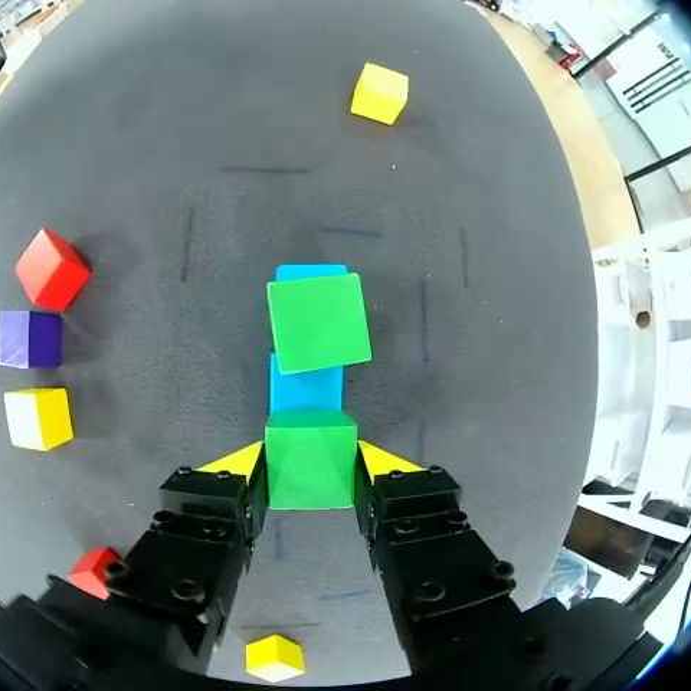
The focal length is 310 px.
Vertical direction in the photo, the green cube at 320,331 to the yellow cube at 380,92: up.
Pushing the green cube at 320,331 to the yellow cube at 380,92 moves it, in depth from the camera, farther
